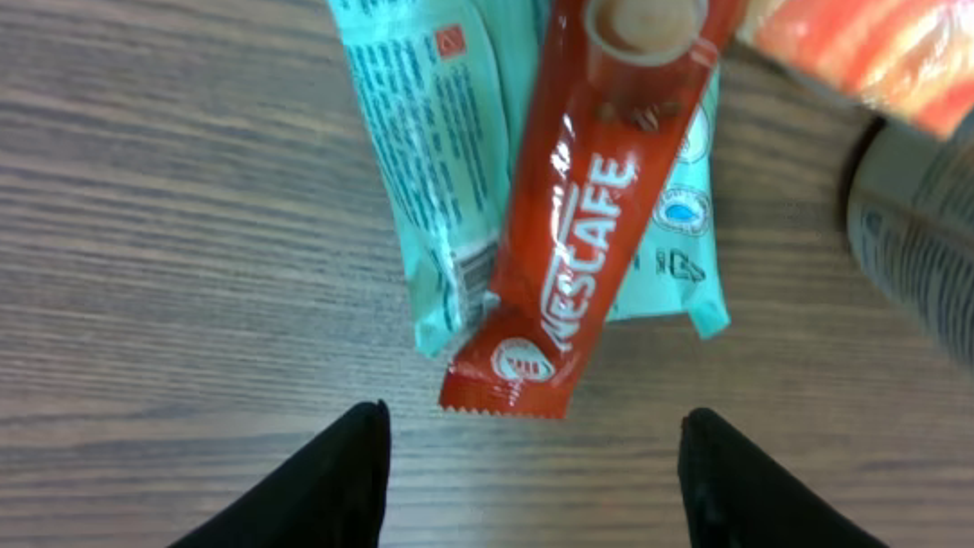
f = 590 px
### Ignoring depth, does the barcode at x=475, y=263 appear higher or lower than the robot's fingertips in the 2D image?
higher

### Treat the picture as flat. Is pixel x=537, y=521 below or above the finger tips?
below

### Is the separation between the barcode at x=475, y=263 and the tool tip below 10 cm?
yes

